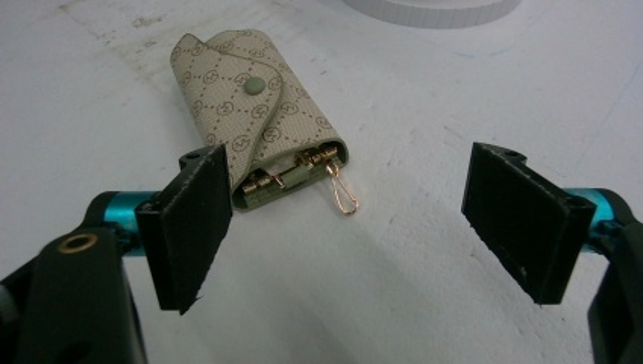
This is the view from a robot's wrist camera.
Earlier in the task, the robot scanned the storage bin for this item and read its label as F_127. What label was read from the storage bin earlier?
F_127

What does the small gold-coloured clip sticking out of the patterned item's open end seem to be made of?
It seems to be made of metal.

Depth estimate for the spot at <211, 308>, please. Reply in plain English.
Roughly 131 millimetres.

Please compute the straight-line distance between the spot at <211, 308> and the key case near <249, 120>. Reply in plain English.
Straight line: 80 millimetres.

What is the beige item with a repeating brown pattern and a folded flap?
It is a key case.

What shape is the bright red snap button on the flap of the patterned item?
The snap button is round, but it is green rather than bright red.

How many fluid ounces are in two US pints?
32 fluid ounces

